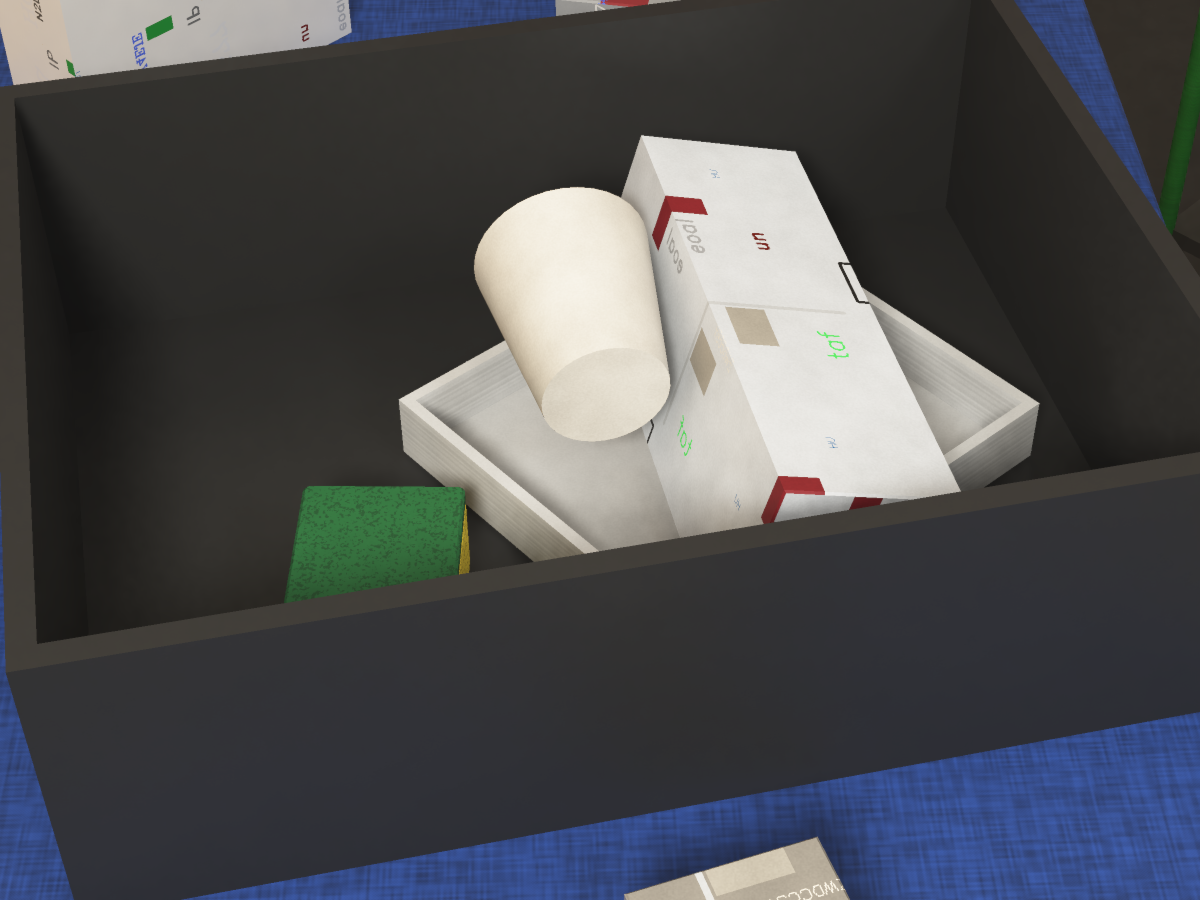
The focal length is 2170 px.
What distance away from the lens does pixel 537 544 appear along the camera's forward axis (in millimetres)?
794

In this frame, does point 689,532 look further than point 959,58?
No

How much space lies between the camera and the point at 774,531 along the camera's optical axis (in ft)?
2.14

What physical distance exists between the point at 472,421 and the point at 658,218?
0.11 m

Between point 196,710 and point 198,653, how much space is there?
0.03 metres

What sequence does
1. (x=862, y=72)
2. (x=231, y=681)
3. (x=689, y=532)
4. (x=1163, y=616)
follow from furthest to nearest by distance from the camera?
(x=862, y=72) → (x=689, y=532) → (x=1163, y=616) → (x=231, y=681)

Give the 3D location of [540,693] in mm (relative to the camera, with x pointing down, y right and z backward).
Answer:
(75, -18, -670)

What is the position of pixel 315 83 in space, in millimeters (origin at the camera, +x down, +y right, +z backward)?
(-143, -111, -846)

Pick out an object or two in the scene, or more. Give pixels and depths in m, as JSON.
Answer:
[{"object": "box", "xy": [768, 349], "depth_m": 0.761}]

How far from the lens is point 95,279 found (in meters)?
0.89

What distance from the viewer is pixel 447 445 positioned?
814mm

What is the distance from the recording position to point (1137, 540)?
2.240ft

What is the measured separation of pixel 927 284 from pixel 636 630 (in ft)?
1.04

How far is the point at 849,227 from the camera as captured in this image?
950 millimetres

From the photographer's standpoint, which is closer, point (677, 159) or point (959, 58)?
point (677, 159)

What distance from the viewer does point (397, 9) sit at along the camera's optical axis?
1087mm

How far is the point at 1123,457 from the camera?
2.638 feet

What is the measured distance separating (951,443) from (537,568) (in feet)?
0.84
